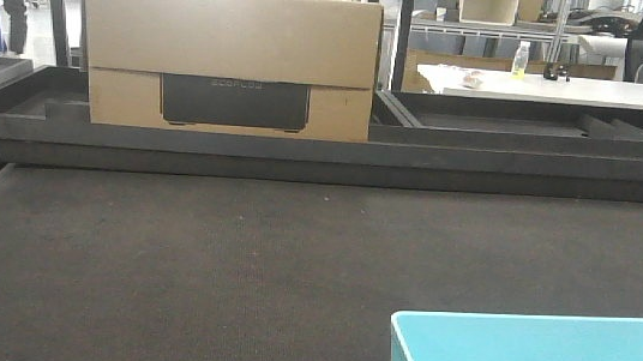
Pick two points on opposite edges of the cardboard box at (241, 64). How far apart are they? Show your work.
Real size ~ 45.2 cm
Endpoints: (88, 55), (374, 73)
Apparent size = sqrt((374 - 88)**2 + (73 - 55)**2) = 287 px
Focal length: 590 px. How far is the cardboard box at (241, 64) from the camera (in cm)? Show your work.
Depth = focal length * real size / apparent size = 590 * 45.2 / 287 = 92.9 cm
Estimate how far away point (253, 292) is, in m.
0.683
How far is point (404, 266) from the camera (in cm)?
76.9
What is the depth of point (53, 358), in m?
0.549
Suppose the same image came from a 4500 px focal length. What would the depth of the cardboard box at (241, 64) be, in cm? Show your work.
Depth = focal length * real size / apparent size = 4500 * 45.2 / 287 = 708.7 cm
